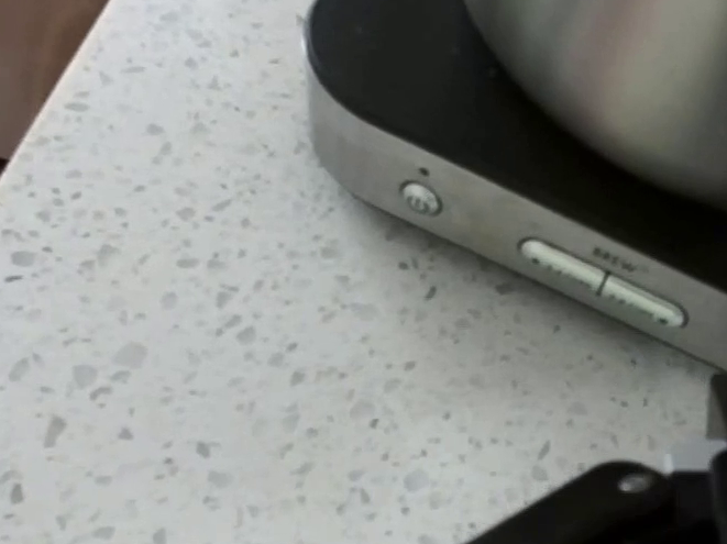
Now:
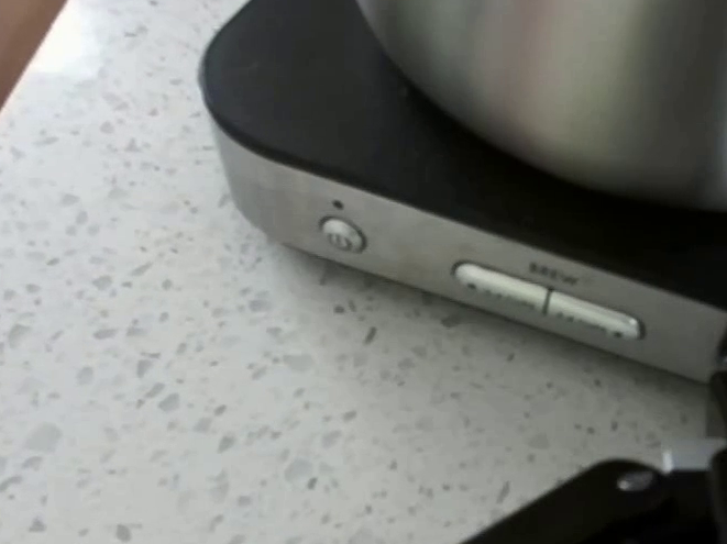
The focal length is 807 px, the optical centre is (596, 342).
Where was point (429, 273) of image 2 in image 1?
[495, 243]
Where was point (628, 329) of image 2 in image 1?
[673, 317]
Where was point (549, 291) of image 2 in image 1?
[606, 275]
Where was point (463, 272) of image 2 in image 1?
[529, 247]
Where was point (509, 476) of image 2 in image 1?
[550, 436]
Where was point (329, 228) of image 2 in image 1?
[410, 191]
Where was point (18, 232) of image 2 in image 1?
[106, 155]
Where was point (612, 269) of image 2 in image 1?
[669, 262]
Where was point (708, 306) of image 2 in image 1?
out of view
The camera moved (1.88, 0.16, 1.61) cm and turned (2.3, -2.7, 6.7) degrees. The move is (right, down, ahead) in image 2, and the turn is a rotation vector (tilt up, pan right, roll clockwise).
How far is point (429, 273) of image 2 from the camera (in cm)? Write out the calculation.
Same point in image 1: (495, 243)
Lens distortion: small
Corrected for the turn = (495, 243) rotated by (-2.3, 2.7, -6.7) degrees = (525, 286)
Disparity in x = 525 - 429 = 96 px
Pixels from centre = 525 - 596 = -71 px
Depth = (focal length · move right - pixels from centre · move ahead) / disparity = (807 · 1.88 - (-71) · 1.61) / 96 = (1517.16 - (-114.31)) / 96 = 1631.47 / 96 = 17.0 cm
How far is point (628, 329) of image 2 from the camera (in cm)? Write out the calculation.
Same point in image 1: (673, 317)
Lens distortion: small
Corrected for the turn = (673, 317) rotated by (-2.3, 2.7, -6.7) degrees = (710, 338)
Disparity in x = 710 - 628 = 82 px
Pixels from centre = 710 - 596 = 114 px
Depth = (focal length · move right - pixels from centre · move ahead) / disparity = (807 · 1.88 - 114 · 1.61) / 82 = (1517.16 - 183.54) / 82 = 1333.62 / 82 = 16.3 cm
